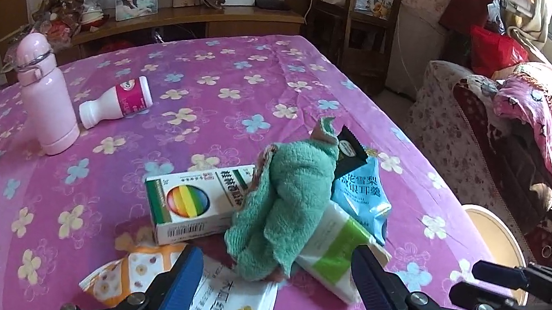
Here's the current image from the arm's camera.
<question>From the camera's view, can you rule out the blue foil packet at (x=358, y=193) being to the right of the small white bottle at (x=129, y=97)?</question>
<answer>No.</answer>
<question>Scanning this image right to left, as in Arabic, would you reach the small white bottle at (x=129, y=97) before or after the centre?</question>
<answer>After.</answer>
